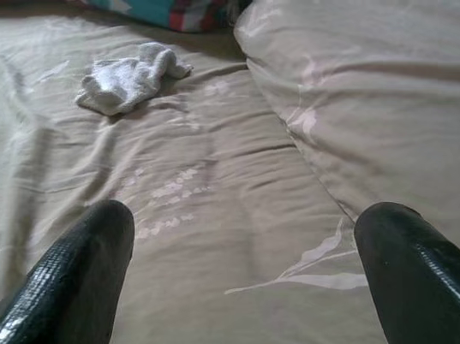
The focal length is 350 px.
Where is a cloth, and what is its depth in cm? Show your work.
Pixel: (123, 77)
Edge pixels: (80, 106), (171, 49)
Apparent size = √((171 − 80)² + (106 − 49)²) = 107 px
Real size ≈ 18.1 cm
Depth = focal length × real size ÷ apparent size = 350 × 18.1 ÷ 107 = 59.2 cm
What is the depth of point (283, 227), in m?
0.375
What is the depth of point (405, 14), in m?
0.436
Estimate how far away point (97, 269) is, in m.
0.072
